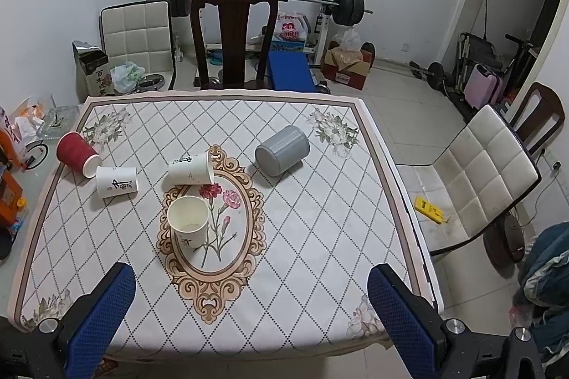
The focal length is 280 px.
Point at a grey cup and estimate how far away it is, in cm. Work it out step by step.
Position in the image: (282, 150)
Edge pixels: (259, 171), (303, 132)
Span in the image = √((303 − 259)² + (171 − 132)²) = 59 px
True span ≈ 13.4 cm
Depth = focal length × true span / span in the image = 280 × 13.4 / 59 = 63.6 cm
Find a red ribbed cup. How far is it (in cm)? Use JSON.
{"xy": [77, 153], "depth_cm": 57.2}
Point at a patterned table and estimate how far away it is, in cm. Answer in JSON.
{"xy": [298, 286], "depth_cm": 49.2}
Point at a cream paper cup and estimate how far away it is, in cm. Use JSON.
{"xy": [188, 221], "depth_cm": 48.0}
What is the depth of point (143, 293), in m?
0.47
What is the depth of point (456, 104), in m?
2.25
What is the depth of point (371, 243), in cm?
55.1
